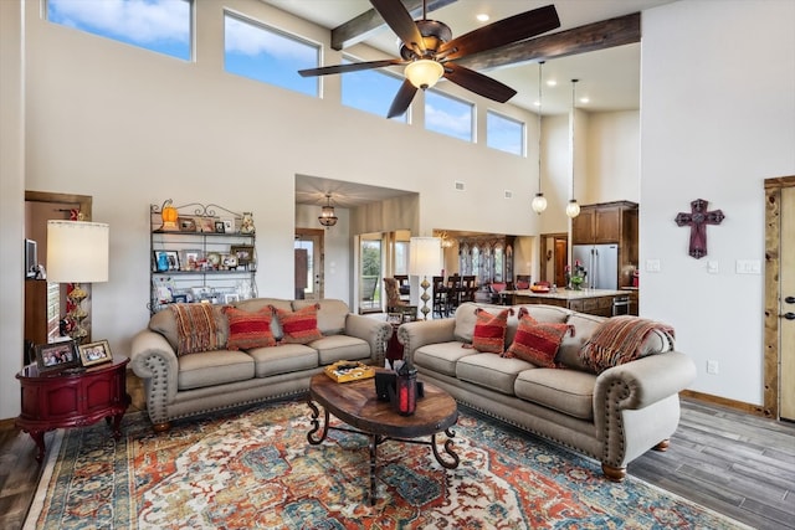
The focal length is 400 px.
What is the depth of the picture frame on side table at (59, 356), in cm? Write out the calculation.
Edges: (36, 359), (77, 352)
Actual span: about 28.5 cm
Span in pixels = sqrt((77 - 36)^2 + (359 - 352)^2) = 42 px
Distance from the camera = focal length * actual span / span in pixels = 400 * 28.5 / 42 = 271.4 cm
